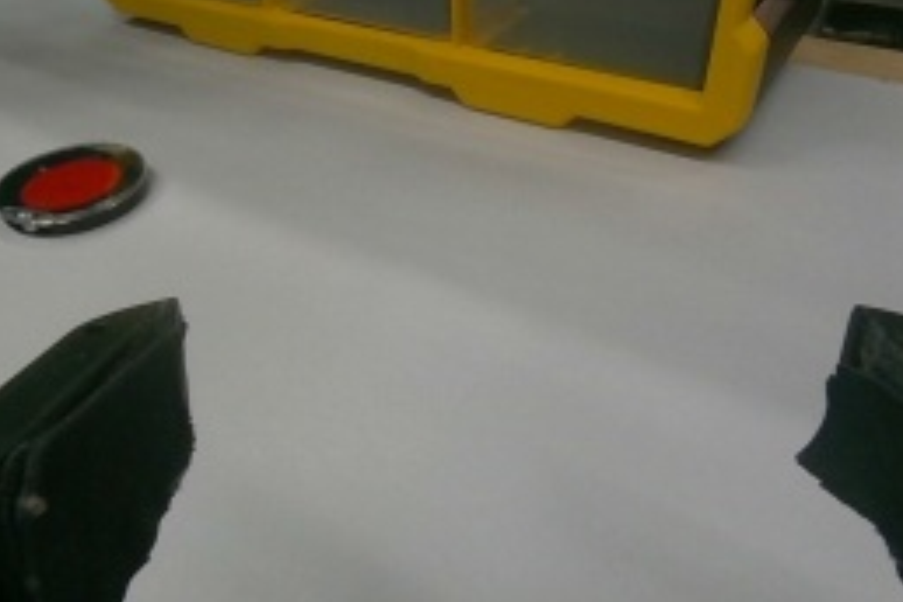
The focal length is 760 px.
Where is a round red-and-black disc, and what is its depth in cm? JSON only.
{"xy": [68, 190], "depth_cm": 31.1}
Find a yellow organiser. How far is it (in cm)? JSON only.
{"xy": [596, 1], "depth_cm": 31.5}
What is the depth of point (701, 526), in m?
0.186
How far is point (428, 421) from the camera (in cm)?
21.7
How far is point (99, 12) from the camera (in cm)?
50.3
